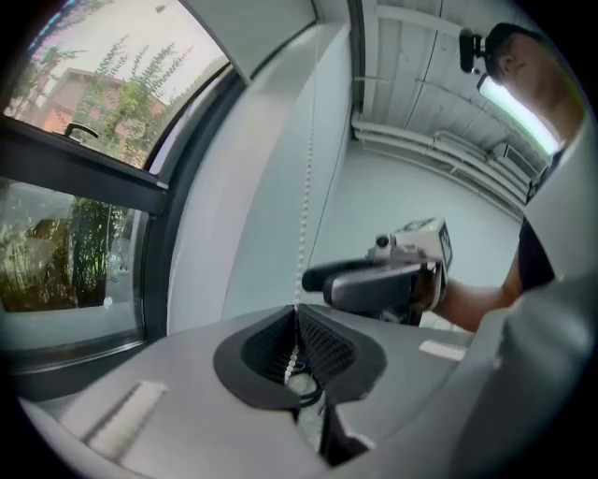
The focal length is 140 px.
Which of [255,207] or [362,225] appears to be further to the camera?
[362,225]

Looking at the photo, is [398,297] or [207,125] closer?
[398,297]

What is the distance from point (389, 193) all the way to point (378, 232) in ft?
1.76

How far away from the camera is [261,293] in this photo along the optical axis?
402mm

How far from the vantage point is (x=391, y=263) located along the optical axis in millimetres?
138

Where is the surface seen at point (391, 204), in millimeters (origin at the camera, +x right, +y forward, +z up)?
(1208, 1541, 409)

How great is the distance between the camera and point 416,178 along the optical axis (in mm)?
1473

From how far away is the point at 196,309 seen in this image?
0.28m

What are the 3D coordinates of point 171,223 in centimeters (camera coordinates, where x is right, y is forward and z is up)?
(-32.6, 30.0, 3.7)

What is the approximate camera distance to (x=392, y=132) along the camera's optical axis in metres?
1.17

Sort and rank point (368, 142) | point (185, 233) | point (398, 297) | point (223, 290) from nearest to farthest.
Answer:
point (398, 297), point (223, 290), point (185, 233), point (368, 142)

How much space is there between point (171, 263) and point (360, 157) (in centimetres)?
218.4

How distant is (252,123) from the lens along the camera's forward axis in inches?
11.12

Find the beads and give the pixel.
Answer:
(306, 206)

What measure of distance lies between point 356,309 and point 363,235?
66.62 inches

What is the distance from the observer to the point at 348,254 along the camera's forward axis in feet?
5.29

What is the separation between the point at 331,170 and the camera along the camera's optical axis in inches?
34.69

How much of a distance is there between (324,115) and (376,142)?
5.379 ft
